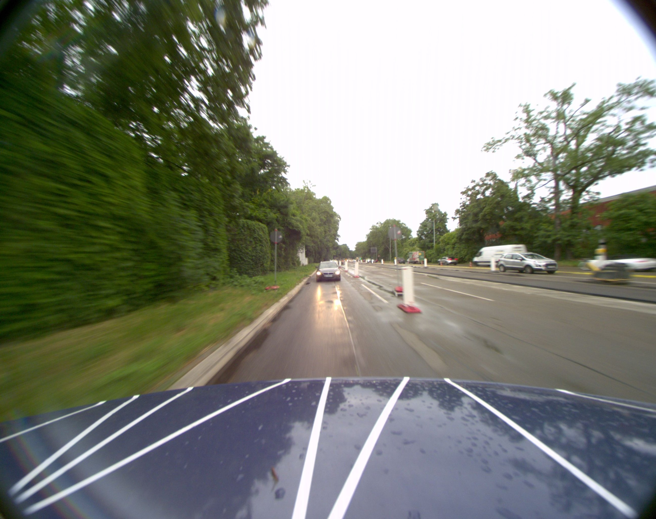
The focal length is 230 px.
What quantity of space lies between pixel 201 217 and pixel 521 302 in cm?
1170

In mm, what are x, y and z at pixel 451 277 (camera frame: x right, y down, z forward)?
(9281, 1174, 17554)

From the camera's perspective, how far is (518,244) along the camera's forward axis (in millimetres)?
25057

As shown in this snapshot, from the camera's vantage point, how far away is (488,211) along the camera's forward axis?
94.7 ft

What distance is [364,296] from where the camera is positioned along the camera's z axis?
10056 millimetres

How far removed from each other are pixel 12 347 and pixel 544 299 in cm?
1366

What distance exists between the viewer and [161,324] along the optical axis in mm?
4764

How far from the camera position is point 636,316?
5.97 meters

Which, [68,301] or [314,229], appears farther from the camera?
[314,229]

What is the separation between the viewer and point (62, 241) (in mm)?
4088

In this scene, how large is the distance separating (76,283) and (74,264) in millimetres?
402

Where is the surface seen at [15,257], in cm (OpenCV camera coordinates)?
(-486, -7, 357)

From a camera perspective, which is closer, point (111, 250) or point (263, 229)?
point (111, 250)

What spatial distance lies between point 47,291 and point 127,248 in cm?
161

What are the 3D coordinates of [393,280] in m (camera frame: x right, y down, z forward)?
(4.57, 1.34, 16.33)

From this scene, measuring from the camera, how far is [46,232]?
12.7ft

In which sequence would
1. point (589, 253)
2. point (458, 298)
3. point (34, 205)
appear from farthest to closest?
point (589, 253) → point (458, 298) → point (34, 205)

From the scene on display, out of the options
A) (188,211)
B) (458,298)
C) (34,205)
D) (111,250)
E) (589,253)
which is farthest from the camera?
(589,253)

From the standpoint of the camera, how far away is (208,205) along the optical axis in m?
9.23

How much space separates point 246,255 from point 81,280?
41.4ft

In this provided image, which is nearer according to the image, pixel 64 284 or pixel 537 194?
pixel 64 284

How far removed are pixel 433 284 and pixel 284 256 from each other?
14.1m

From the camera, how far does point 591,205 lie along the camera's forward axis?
81.4ft
